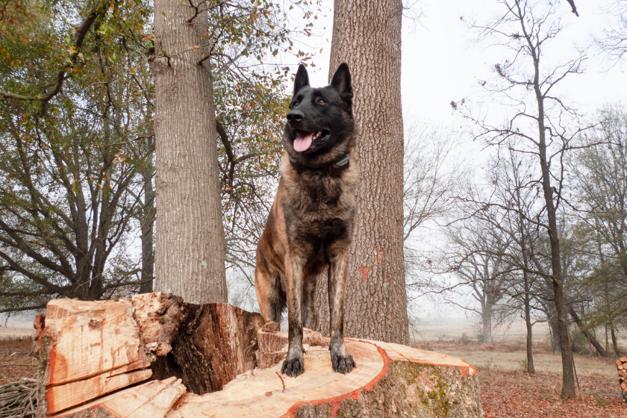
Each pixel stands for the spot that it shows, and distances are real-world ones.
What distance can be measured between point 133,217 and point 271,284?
43.2 feet

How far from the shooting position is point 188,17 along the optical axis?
5211 millimetres

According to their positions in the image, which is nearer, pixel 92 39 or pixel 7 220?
pixel 92 39

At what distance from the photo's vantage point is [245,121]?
827 centimetres

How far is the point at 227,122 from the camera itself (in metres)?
8.12

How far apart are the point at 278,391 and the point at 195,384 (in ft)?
3.70

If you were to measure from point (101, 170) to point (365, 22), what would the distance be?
26.9 feet

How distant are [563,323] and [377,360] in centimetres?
1065

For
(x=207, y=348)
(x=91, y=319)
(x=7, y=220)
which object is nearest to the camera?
(x=91, y=319)

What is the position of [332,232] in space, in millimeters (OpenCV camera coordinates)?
(144, 178, 2707)

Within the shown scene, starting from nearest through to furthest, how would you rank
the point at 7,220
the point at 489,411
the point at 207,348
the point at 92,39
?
the point at 207,348 → the point at 92,39 → the point at 489,411 → the point at 7,220

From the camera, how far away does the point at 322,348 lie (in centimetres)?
262

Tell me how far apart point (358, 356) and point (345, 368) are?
0.25m

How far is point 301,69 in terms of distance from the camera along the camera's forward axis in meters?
3.02

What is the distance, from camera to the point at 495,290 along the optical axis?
9.55 m

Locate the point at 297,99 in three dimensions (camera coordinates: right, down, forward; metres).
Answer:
(-0.13, -0.89, 2.91)

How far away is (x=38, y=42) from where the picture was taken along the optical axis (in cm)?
938

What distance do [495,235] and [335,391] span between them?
68.4 ft

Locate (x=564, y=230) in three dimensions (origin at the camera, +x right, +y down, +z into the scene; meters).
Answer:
(13.75, 1.16, 19.59)

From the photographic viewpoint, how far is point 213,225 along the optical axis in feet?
15.7

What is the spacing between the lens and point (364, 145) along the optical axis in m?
4.54

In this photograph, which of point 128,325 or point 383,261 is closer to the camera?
point 128,325

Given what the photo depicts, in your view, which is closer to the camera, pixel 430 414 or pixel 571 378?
pixel 430 414
